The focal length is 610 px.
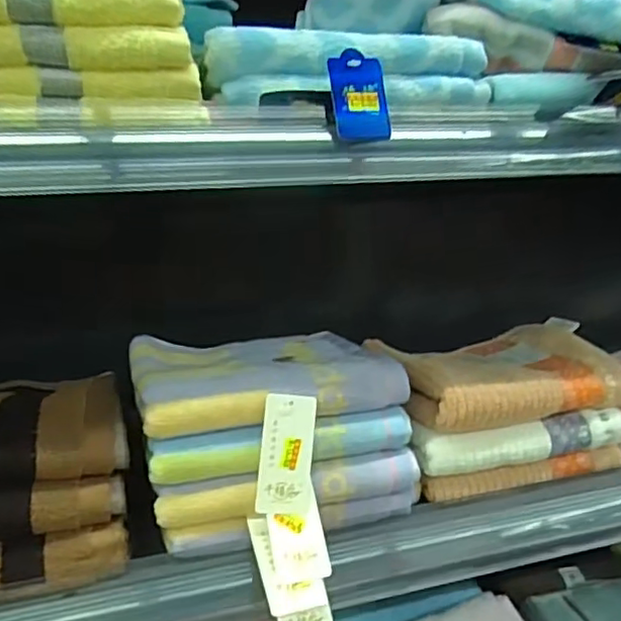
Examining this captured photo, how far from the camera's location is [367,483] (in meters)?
0.446

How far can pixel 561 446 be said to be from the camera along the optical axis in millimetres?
497

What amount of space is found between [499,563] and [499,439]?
24.3cm

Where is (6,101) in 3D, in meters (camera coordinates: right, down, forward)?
(-0.172, -0.118, 0.352)

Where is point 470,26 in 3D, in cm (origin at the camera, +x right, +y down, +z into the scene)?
(11.8, -20.8, 45.3)

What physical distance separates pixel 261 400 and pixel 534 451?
0.754 ft

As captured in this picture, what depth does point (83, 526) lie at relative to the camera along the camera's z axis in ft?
1.314

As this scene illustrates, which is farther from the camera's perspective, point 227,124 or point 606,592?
point 606,592

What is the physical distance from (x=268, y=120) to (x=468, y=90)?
0.467ft

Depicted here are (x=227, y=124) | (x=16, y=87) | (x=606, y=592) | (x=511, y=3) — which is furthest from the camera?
(x=606, y=592)

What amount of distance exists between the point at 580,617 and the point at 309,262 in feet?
2.130

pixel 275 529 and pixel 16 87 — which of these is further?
pixel 275 529

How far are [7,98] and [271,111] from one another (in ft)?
0.504

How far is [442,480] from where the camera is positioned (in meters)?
0.480

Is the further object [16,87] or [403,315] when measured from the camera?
[403,315]

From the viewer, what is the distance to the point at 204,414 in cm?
40.5

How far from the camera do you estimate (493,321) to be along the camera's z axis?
1042mm

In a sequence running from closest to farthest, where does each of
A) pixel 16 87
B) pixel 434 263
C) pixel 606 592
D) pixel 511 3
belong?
pixel 16 87, pixel 511 3, pixel 606 592, pixel 434 263

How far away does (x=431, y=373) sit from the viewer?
1.602 feet

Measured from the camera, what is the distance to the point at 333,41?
0.401 meters

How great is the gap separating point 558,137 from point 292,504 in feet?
1.129

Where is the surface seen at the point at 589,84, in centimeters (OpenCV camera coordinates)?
(20.1, -16.3, 44.2)

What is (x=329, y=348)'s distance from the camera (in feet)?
1.762
